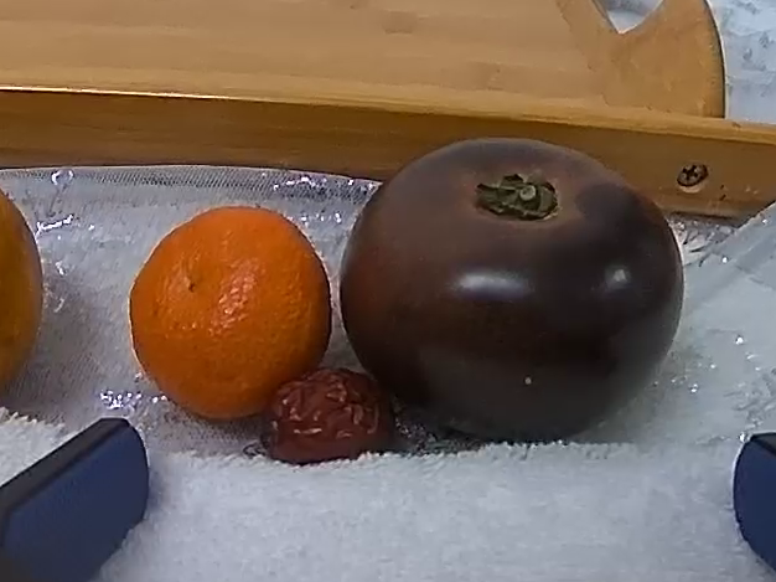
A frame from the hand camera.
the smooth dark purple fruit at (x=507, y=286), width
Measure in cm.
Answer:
6.1 cm
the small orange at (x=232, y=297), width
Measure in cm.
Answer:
3.8 cm
